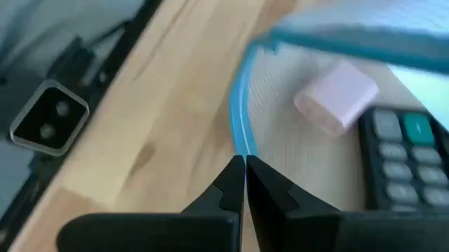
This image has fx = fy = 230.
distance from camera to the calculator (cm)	16.8
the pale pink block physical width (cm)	5.5
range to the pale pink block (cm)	17.5
